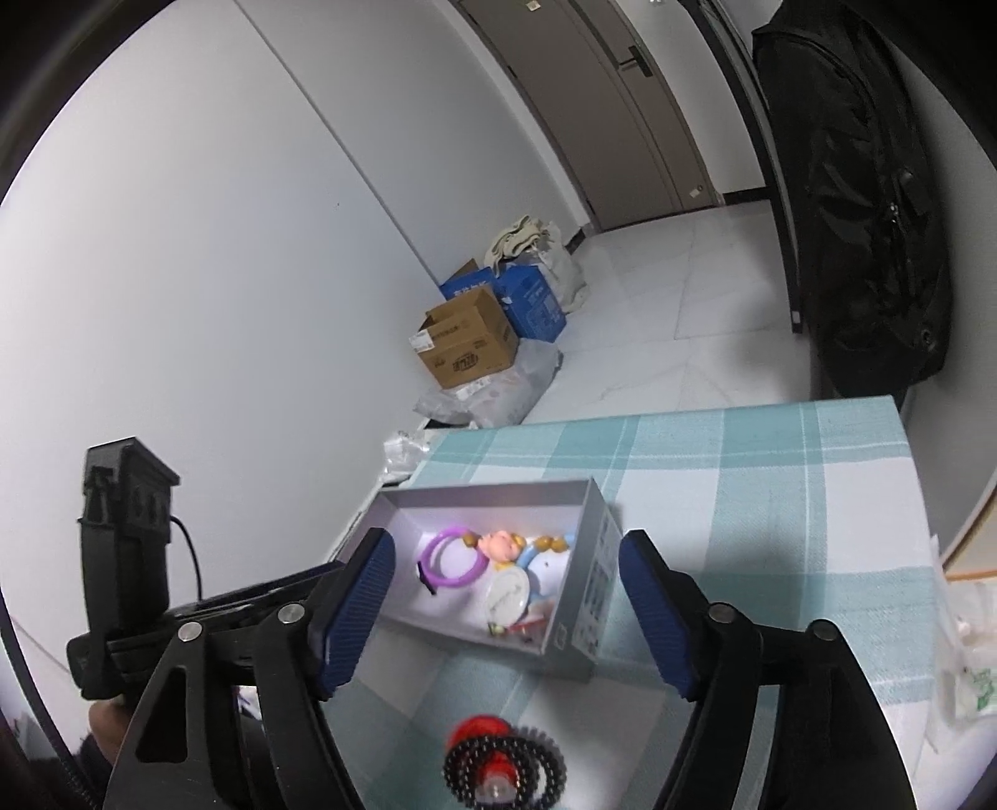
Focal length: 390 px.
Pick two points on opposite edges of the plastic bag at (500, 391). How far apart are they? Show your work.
Real size ~ 41.9 cm
Opposite edges: (444, 423), (560, 359)
Apparent size = sqrt((560 - 444)**2 + (423 - 359)**2) = 132 px
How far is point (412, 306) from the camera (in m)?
1.23
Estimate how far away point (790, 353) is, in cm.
76.7
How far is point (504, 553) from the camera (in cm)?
24.4
